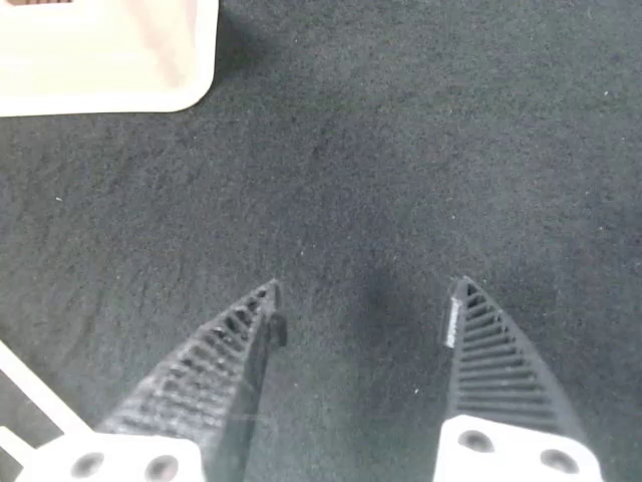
The spot at pixel column 595, row 352: less than 0.4 m from camera? Answer in JSON.
Answer:
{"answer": true}
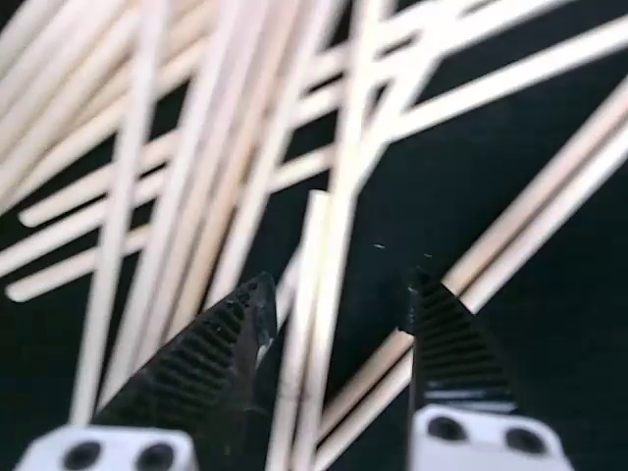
The chopsticks located at column 323, row 199: less than 0.26 m from camera? Answer in JSON.
Answer:
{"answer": true}
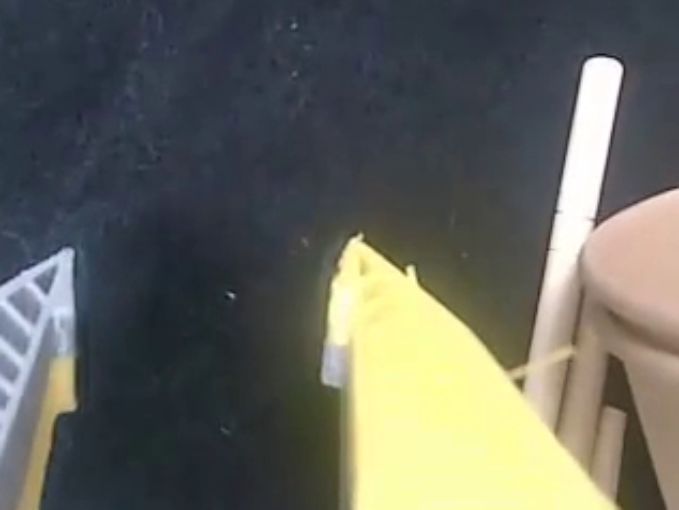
The wooden chopsticks located at column 592, row 159: less than 0.098 m from camera? Answer in JSON.
Answer:
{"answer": false}
